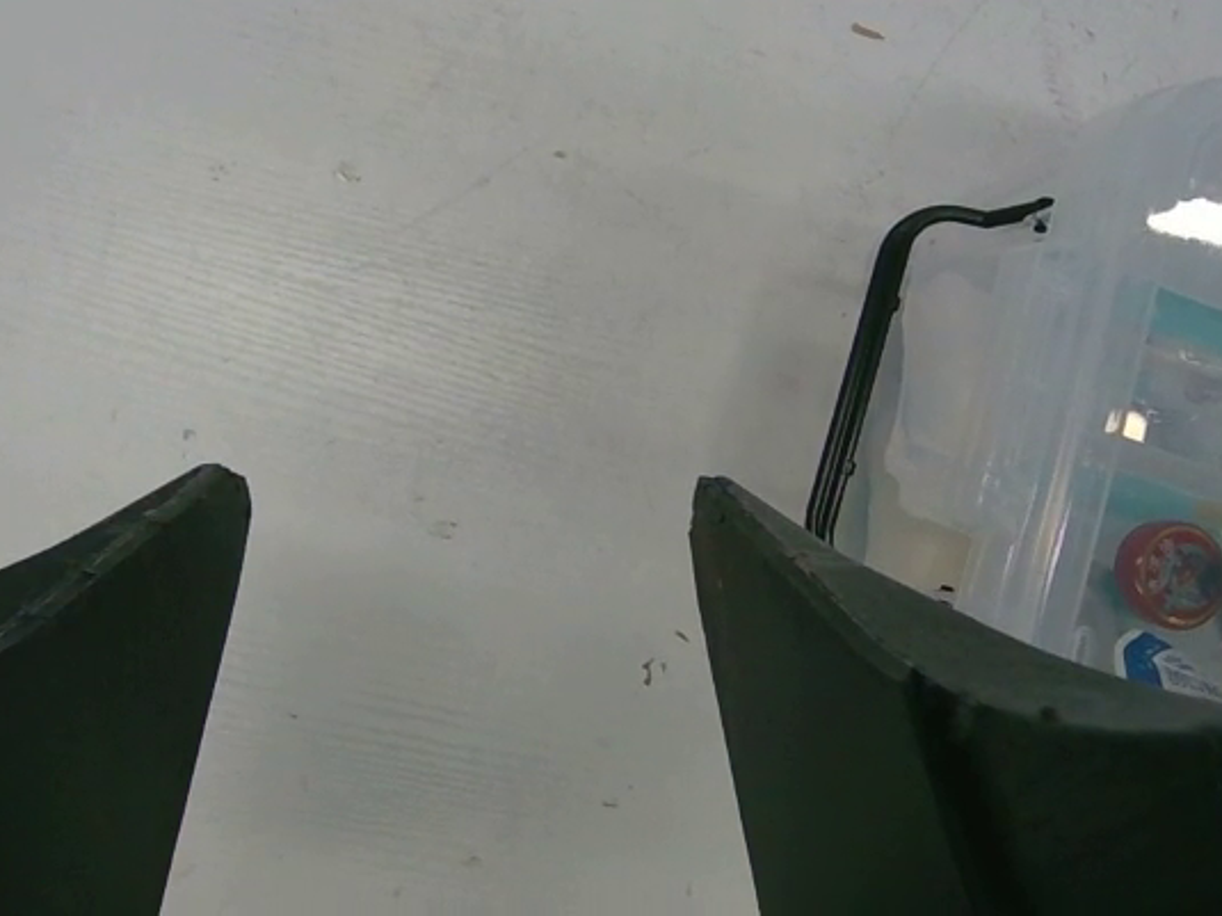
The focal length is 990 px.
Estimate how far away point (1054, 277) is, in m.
0.232
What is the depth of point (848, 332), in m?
0.344
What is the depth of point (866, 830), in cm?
7.8
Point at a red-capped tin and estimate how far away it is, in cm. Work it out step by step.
Pixel: (1170, 563)
Edge pixels: (1172, 521), (1172, 629)
Apparent span = 629 - 521 = 108 px
True span ≈ 2.6 cm
Distance = focal length × true span / apparent span = 990 × 2.6 / 108 = 23.8 cm
